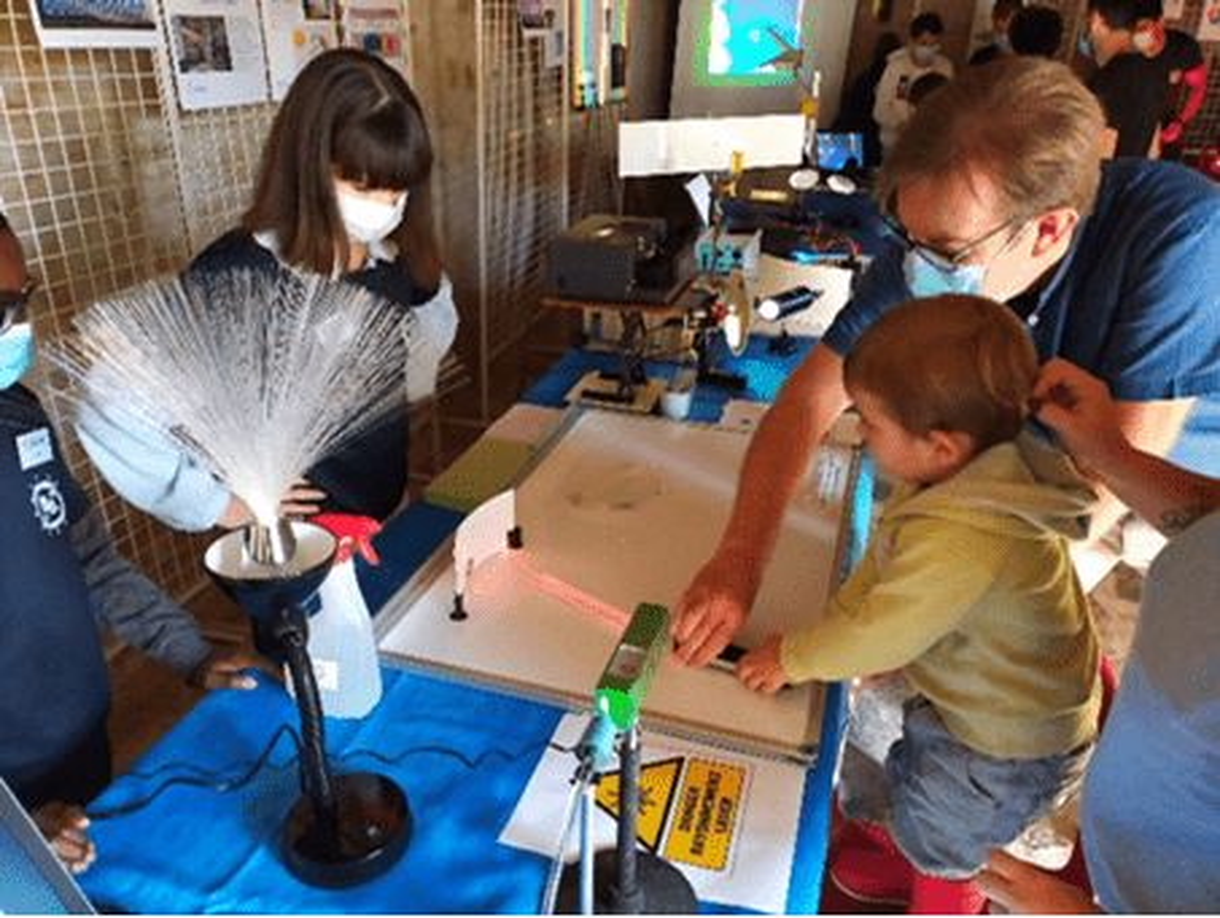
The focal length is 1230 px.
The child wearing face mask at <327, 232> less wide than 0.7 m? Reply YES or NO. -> YES.
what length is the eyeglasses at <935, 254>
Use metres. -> 0.14
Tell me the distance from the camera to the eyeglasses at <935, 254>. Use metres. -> 1.50
